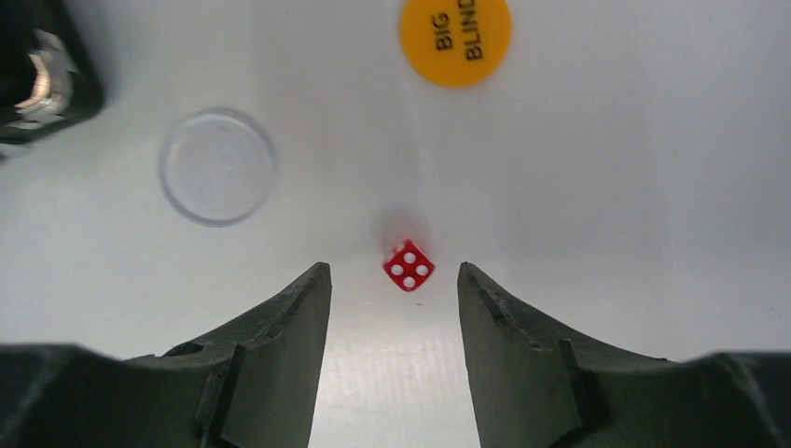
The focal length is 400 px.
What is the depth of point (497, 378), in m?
0.091
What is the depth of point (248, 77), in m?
0.177
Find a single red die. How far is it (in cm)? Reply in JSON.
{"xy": [409, 266], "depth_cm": 17.3}
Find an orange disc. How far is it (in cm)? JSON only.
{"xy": [455, 37], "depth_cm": 17.5}
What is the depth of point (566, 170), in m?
0.185
